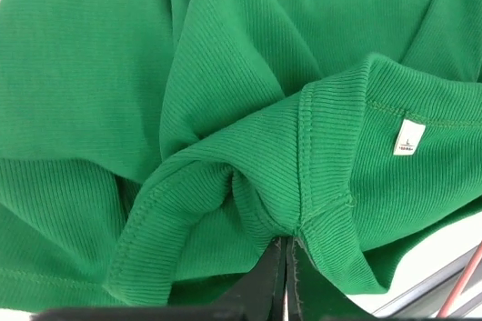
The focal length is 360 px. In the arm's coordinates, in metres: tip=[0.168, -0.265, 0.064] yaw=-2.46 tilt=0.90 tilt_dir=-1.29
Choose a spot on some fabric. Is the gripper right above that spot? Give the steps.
Fabric: pixel (179, 124)
Spot straight below the gripper: (266, 239)
Offset right in the image ≈ -0.042 m
Offset up in the image ≈ 0.050 m
Image right, in the arm's axes = (cos(yaw), sin(yaw)) = (cos(-2.46), sin(-2.46)) = (-0.777, -0.630)
Image up, in the arm's axes = (-sin(yaw), cos(yaw)) = (0.630, -0.777)
Move = offset right · image right + offset up · image up = -0.042 · (-0.777, -0.630) + 0.050 · (0.630, -0.777) = (0.064, -0.012) m
Target = tip + move = (0.168, -0.265) + (0.064, -0.012) = (0.232, -0.277) m
Distance to move = √(0.064² + (-0.012)²) = 0.065 m
Lined up (within 0.02 m)? 0.065 ≥ 0.02, so no
